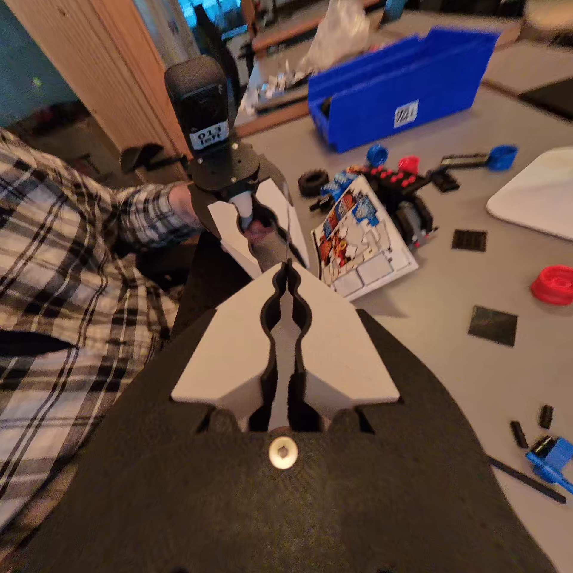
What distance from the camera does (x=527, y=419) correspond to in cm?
17.3

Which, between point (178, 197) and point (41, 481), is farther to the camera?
point (178, 197)

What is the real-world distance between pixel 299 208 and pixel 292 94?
1.621ft

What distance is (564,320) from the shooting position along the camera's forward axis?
0.671 ft

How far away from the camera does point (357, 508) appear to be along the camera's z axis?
0.042m

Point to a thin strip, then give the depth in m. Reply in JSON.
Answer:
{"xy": [289, 229], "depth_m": 0.233}

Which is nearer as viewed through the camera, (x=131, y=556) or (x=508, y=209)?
(x=131, y=556)

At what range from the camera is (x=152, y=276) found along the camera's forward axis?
56.5 cm

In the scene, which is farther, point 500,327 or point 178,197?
point 178,197

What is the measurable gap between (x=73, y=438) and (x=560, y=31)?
21.09 inches

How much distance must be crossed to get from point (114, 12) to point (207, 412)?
0.805m

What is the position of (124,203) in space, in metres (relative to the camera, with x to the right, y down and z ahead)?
(-0.275, -0.141, 0.407)

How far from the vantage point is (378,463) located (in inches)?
1.88

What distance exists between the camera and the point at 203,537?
3.9 centimetres

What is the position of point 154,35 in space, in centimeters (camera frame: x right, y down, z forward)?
(-188.0, -358.3, 343.0)

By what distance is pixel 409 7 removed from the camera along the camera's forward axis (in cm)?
320.9

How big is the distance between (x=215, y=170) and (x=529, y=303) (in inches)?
12.88

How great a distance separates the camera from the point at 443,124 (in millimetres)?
457
